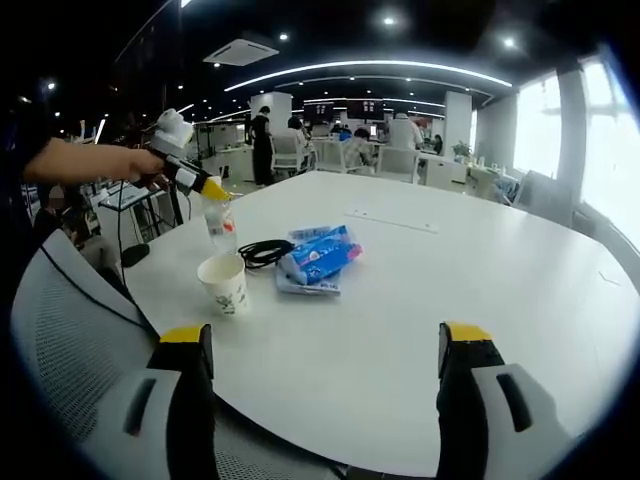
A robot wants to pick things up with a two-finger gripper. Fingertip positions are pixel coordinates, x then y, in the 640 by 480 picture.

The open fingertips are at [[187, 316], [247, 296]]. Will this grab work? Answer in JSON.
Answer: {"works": false, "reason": "slips"}

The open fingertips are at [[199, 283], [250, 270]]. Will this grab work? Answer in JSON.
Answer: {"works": true}

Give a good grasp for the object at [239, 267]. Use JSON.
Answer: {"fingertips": [[197, 291], [253, 273]]}

